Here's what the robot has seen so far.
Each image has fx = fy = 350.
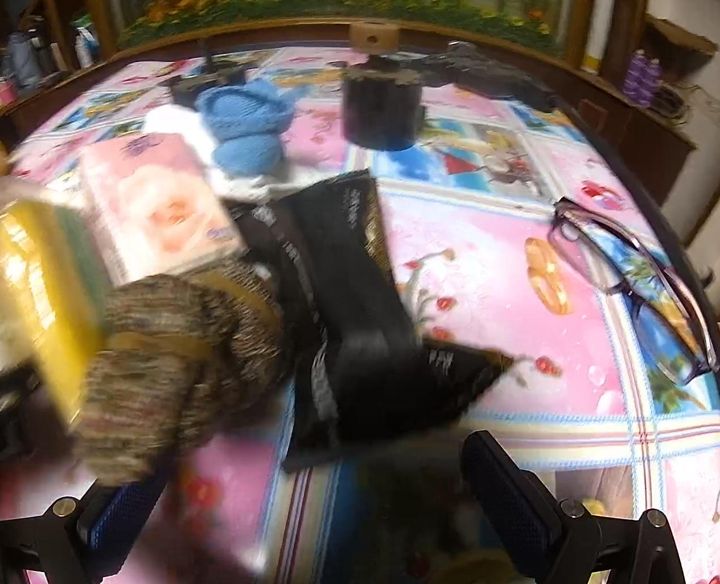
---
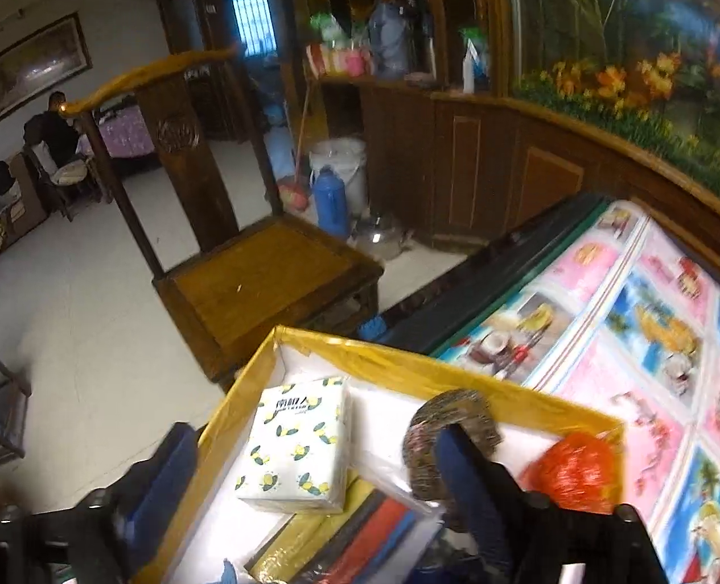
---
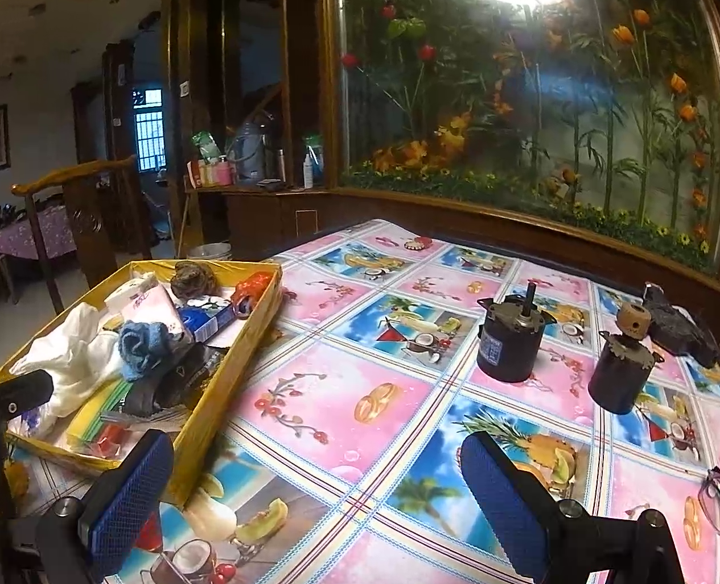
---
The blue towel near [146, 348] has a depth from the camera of 23 centimetres.
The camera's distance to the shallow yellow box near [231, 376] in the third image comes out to 26 centimetres.
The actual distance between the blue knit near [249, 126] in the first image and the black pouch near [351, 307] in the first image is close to 11 centimetres.
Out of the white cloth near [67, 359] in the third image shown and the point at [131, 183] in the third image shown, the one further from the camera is the point at [131, 183] in the third image shown.
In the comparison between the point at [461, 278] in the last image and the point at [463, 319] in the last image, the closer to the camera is the point at [463, 319] in the last image.
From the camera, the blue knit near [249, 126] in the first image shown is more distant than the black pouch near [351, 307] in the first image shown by 5 centimetres.
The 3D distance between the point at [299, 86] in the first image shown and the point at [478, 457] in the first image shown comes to 39 centimetres.
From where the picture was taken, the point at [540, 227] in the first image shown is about 20 centimetres away.
